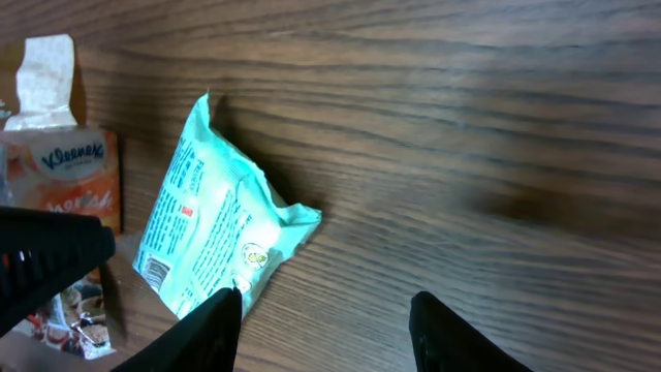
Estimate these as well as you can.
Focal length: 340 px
Is the barcode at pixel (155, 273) in the direction the gripper goes when it moves left in the camera image?
Answer: yes
If the barcode is the target, which direction of camera turn would worsen the aim, right or left?
Answer: right
Which side should I shove the green wipes pack from, right or left, so it slides out of the frame across the more distant side edge?
Answer: left
Would rotating the camera to the left push the green wipes pack further from the centre of view?
Answer: no
